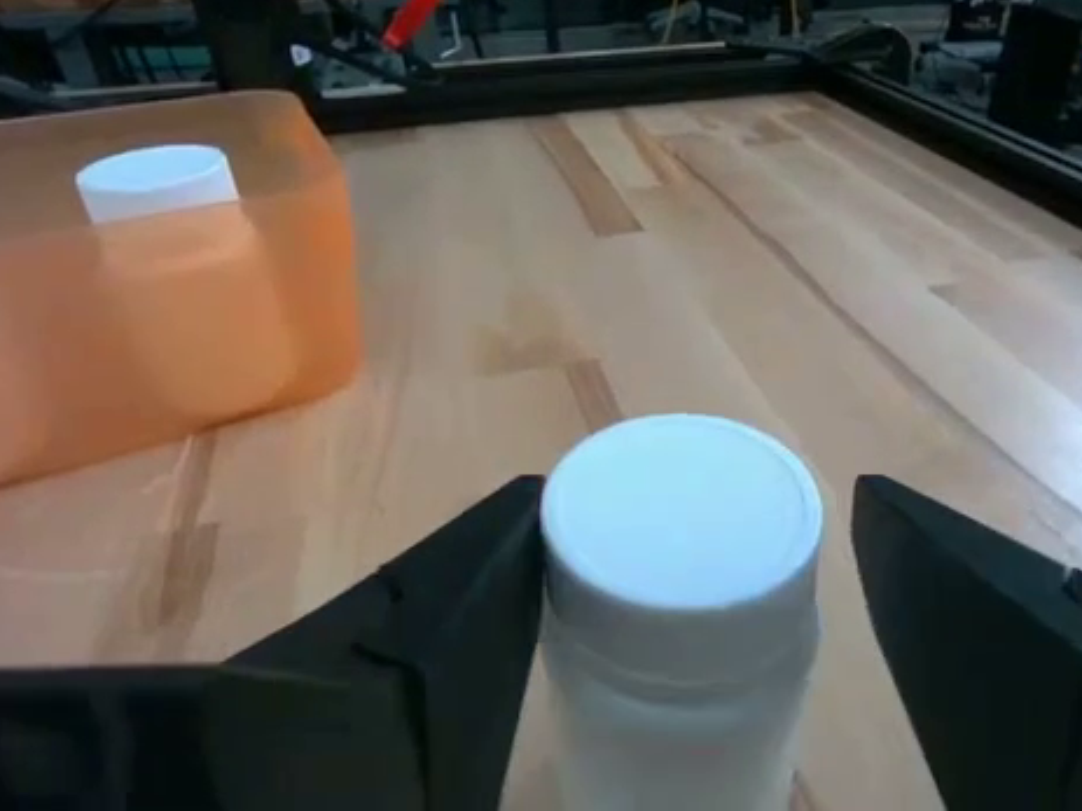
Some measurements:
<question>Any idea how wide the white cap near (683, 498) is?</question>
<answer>about 1.2 inches</answer>
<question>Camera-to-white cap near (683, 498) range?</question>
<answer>about 3.8 inches</answer>
